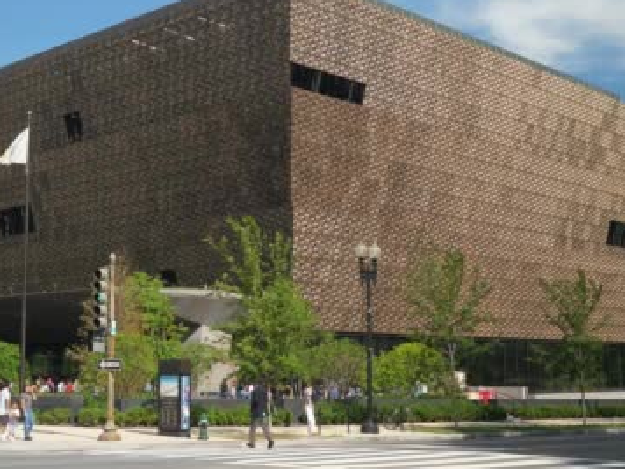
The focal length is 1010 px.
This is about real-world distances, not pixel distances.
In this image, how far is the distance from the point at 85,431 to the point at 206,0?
3351 cm

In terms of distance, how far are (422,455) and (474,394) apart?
42.2 meters

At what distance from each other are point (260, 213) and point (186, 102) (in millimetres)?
9500

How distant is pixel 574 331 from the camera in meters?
54.3

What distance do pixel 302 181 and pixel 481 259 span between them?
18.8 metres

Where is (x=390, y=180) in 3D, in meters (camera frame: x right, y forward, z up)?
(4.94, 64.62, 3.46)

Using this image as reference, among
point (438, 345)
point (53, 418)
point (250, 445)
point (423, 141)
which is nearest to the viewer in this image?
point (250, 445)

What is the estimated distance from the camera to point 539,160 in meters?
77.4

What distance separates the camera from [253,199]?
197 feet

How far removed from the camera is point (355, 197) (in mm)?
62245

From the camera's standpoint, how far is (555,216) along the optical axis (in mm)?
79863

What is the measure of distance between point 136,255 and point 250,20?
17594 mm

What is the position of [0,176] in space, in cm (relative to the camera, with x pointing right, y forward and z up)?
(-2424, 7709, 450)

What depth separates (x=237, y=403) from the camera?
4271 centimetres

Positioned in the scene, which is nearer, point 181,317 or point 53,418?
point 53,418

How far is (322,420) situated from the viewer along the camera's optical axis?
42012mm

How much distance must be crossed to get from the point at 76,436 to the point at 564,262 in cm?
5553

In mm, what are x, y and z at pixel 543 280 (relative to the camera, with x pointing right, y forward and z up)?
(16894, 75734, -3337)

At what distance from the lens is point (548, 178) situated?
7843 cm

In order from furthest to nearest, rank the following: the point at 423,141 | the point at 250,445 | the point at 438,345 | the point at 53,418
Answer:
1. the point at 423,141
2. the point at 438,345
3. the point at 53,418
4. the point at 250,445

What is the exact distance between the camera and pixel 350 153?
2429 inches

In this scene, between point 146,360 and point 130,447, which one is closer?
point 130,447

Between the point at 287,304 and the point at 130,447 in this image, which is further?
the point at 287,304
